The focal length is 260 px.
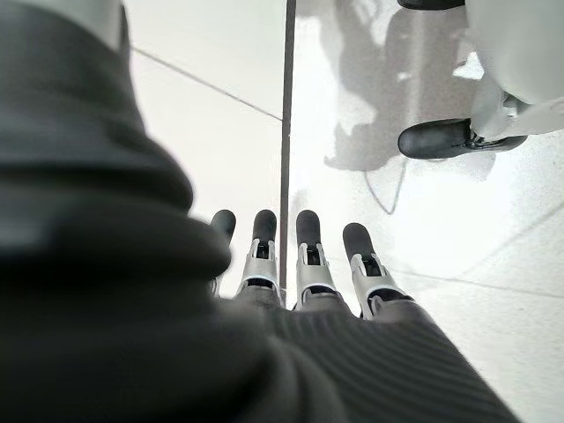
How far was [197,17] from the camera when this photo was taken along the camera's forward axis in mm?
314

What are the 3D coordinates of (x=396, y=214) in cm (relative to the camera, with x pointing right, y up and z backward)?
(27.1, -0.2, -52.9)

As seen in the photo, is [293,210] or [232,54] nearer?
[232,54]

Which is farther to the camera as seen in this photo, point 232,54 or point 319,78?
point 319,78

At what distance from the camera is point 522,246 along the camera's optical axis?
0.45 meters

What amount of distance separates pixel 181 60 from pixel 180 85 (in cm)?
2.8

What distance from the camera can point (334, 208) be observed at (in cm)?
58.1

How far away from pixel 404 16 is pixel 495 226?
0.43 m

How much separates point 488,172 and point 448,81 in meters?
0.18

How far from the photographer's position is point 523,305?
0.45m

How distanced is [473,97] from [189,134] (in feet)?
1.64

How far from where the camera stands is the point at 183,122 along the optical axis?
30.7cm

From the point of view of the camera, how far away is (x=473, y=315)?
1.582ft

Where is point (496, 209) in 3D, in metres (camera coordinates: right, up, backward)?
(0.413, 0.007, -0.459)

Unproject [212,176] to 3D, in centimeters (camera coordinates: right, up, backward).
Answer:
(-6.8, 5.1, -35.9)

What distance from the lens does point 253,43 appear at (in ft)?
1.39

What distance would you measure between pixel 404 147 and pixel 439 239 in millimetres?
187

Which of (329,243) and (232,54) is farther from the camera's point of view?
(329,243)

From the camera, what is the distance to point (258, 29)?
17.03 inches

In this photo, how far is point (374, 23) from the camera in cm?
52.7

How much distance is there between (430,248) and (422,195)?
0.10 metres
